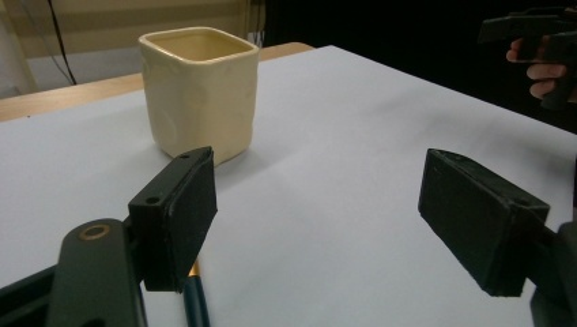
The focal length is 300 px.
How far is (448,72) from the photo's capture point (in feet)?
3.02

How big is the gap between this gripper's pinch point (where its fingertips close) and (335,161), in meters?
0.23

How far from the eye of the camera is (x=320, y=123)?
403mm

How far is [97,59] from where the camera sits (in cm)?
185.6

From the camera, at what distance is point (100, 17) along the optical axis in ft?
4.45

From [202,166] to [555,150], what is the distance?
539mm

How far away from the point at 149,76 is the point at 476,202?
0.26 m

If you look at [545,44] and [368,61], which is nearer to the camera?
[545,44]

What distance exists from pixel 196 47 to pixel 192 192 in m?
0.26

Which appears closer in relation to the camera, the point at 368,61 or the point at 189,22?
the point at 368,61

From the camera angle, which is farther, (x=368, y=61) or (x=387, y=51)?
(x=387, y=51)

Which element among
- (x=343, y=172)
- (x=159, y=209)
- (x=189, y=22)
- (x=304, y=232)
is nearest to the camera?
(x=159, y=209)

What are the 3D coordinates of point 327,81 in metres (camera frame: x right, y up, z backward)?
(0.068, 0.146, -0.521)

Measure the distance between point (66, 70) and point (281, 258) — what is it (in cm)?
174.5

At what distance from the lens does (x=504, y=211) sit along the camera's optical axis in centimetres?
6.8

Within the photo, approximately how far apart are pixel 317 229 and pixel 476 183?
18.9 cm

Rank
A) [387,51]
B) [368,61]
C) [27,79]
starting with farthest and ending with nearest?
[27,79], [387,51], [368,61]

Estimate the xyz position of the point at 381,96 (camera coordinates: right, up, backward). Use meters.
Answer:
(0.158, 0.115, -0.502)

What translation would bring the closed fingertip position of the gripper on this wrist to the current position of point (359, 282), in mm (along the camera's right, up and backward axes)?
(44, -88, -110)

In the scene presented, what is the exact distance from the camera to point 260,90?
0.46 metres

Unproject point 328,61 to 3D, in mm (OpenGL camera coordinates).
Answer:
(81, 206, -599)

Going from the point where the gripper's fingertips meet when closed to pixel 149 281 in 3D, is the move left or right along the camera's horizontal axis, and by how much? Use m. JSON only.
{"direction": "left", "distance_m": 0.042}

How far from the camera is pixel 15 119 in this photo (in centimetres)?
33.9

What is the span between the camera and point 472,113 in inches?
19.40

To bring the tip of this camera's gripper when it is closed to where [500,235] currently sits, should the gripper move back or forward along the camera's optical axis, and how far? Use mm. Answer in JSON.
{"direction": "back", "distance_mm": 43}

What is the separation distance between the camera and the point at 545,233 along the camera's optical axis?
0.07m
